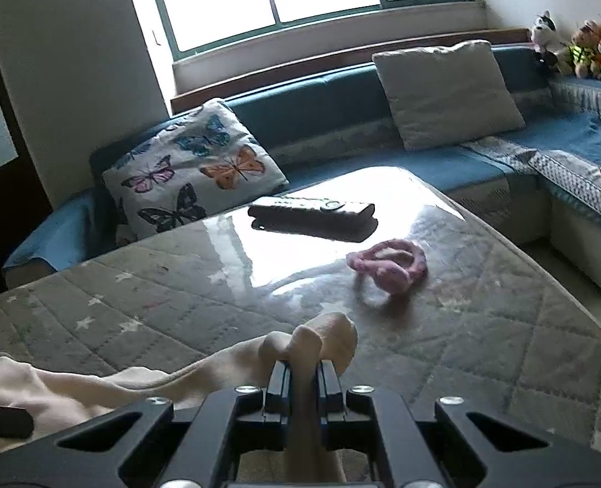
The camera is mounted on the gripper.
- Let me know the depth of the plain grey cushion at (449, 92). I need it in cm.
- Roughly 160.7 cm from the viewpoint.
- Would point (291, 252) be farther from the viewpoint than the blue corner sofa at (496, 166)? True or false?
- False.
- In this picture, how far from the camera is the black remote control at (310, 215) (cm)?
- It's roughly 44.7 cm from the lens.
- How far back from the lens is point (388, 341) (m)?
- I'd estimate 0.260 m.
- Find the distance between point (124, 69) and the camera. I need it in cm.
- Point (124, 69) sits about 167.1 cm away.
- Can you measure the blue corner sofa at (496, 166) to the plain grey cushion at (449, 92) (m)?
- Somewhere around 0.500 m.
